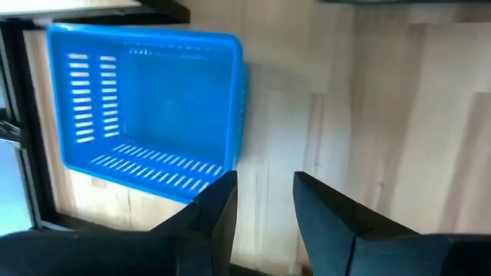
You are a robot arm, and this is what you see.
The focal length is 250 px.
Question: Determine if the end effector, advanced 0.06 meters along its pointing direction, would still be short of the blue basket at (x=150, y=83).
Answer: yes

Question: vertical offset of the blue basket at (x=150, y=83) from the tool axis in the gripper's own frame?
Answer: up: 0.026 meters

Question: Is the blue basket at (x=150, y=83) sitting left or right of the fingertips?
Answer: left

